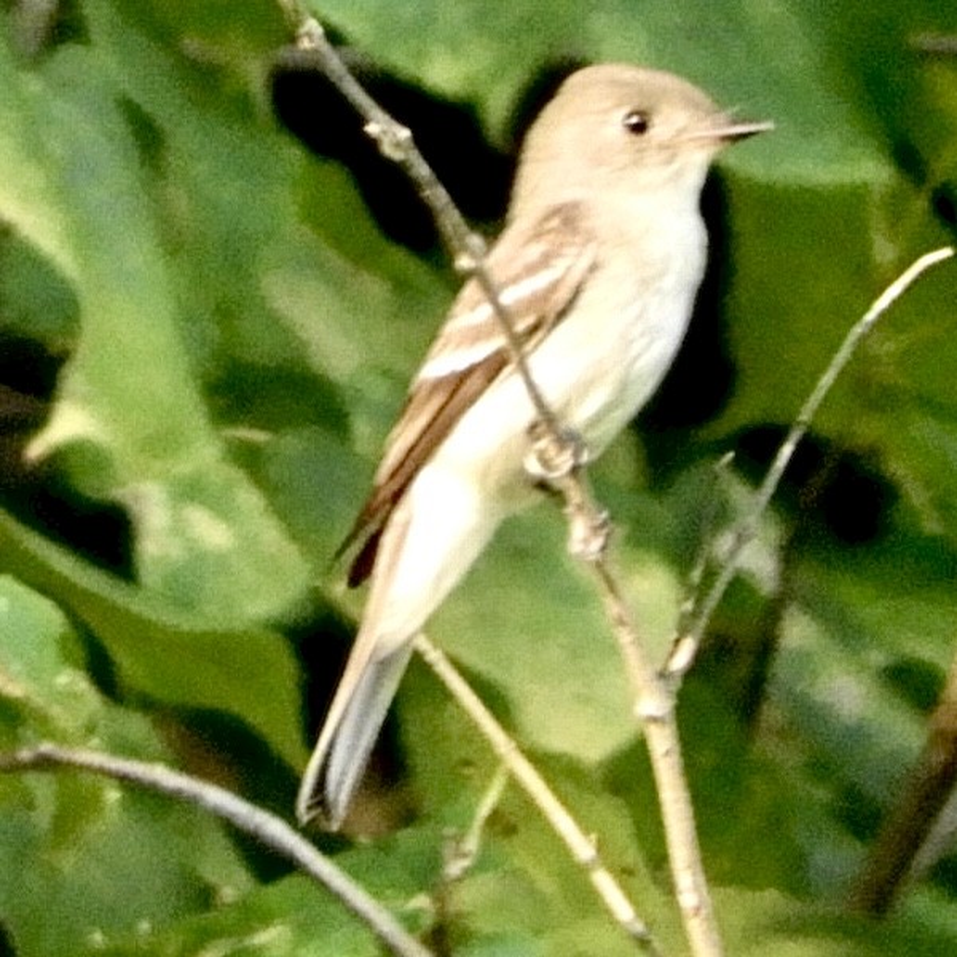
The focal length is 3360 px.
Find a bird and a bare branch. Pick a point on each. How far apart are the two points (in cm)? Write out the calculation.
Bird: at (570, 338), depth ≈ 54.1 cm
Bare branch: at (783, 460), depth ≈ 43.9 cm
Difference across the image ≈ 3.2 cm
Depth difference = 54.1 - 43.9 = 10.2 cm
Straight-line distance = √(difference across the image² + depth difference²) = √(3.2² + 10.2²) = 10.7 cm
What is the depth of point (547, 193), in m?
0.565
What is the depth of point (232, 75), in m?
0.501
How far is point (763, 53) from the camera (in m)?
0.470
